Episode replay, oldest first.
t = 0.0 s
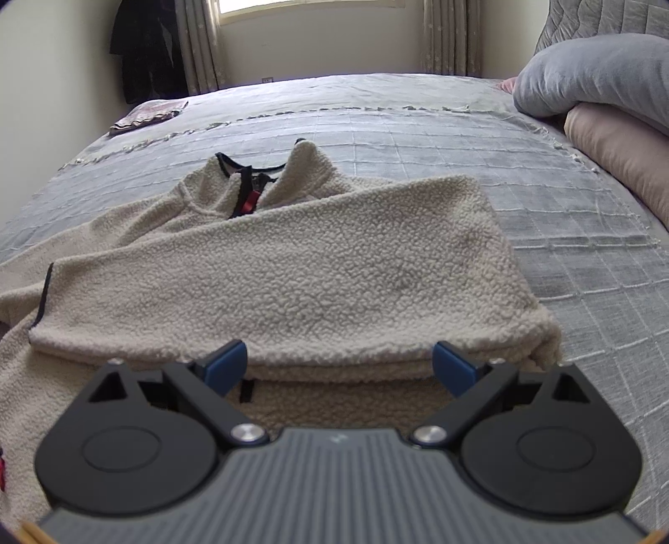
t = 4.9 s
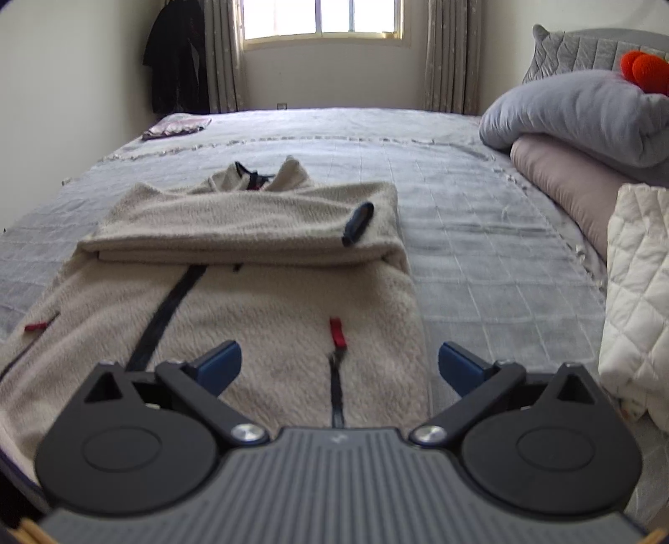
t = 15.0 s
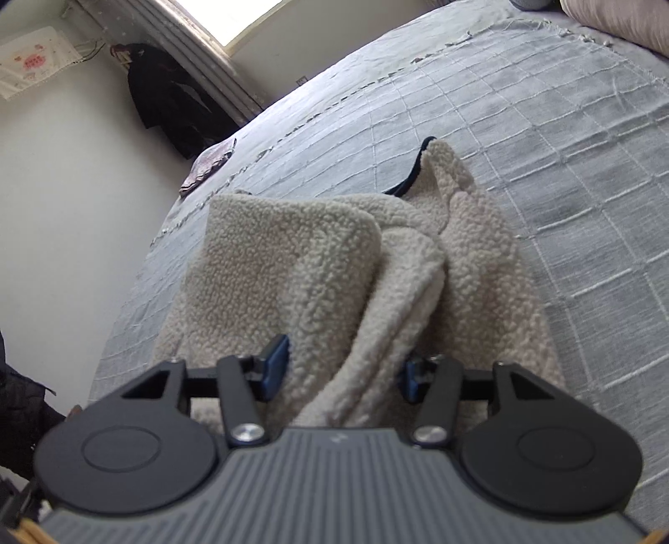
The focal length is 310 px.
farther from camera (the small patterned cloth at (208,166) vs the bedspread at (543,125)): The small patterned cloth.
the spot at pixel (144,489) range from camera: 36 mm.
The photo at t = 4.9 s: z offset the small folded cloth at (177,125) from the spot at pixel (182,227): 803 mm.
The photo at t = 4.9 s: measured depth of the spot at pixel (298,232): 359 mm.
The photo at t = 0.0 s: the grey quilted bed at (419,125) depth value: 578 mm.
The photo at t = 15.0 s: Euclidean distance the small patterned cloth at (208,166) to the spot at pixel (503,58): 1169 mm.
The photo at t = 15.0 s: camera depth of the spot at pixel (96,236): 1382 mm.
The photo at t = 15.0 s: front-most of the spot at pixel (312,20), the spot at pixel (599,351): The spot at pixel (599,351).
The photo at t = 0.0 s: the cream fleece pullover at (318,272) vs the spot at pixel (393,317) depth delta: 36 mm.
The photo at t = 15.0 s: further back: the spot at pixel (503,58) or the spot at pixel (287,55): The spot at pixel (287,55).
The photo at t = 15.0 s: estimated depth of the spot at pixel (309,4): 1616 mm.
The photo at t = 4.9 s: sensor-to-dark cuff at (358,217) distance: 377 mm.
